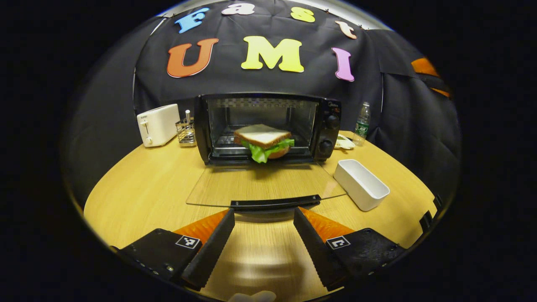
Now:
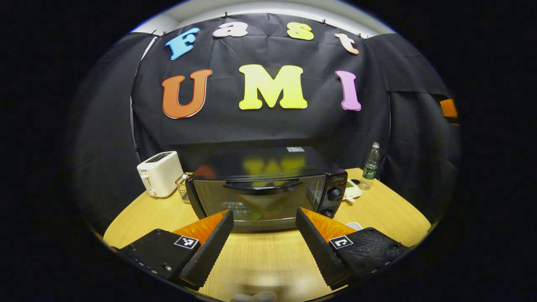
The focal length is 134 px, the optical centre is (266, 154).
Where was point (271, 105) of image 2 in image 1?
[270, 66]
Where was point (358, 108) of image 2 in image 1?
[351, 79]
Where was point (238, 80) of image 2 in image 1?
[242, 47]
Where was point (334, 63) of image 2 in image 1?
[332, 42]
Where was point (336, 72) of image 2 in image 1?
[332, 48]
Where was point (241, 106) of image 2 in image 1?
[242, 66]
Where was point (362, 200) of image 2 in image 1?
[356, 153]
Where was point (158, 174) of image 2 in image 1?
[158, 120]
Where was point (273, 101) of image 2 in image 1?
[272, 64]
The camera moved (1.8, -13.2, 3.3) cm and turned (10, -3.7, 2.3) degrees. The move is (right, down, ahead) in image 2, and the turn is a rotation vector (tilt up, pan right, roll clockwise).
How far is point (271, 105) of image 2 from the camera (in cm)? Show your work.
Match in image 1: (270, 66)
Lens distortion: too large to triangulate
Depth by eye ≈ 55.7 cm
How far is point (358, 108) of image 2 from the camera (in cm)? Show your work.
Match in image 1: (351, 79)
Lens distortion: too large to triangulate
Depth by eye ≈ 58.8 cm
